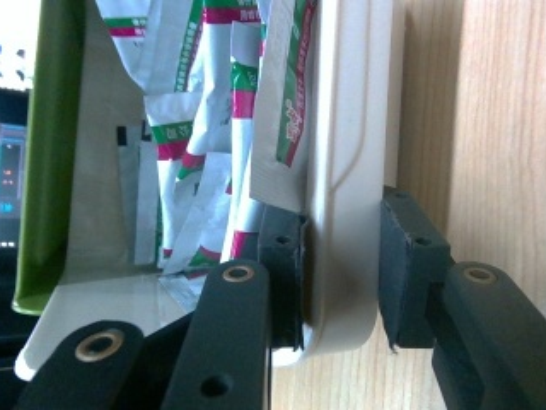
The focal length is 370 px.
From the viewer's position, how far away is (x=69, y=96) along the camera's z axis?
6.66 inches

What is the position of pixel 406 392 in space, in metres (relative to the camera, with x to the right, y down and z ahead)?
(0.050, 0.069, 0.133)

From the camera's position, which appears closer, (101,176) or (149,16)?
(149,16)

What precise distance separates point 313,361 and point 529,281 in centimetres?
12.8

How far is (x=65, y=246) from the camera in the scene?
17.4cm

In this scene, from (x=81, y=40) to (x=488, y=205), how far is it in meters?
0.184

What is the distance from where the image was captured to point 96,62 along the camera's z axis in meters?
0.186

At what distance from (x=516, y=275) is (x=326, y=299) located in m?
0.058

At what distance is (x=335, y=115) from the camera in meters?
0.087

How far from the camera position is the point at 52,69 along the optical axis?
0.156 metres

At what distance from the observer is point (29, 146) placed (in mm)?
154

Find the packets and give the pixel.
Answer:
(222, 128)

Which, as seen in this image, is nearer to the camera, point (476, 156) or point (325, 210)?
point (325, 210)

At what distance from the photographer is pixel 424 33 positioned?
0.137 meters

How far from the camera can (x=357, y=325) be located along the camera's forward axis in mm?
86

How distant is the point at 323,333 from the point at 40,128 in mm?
139

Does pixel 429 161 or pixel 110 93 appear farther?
pixel 110 93

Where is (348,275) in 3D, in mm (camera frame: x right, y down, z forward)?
(18, 17, 85)
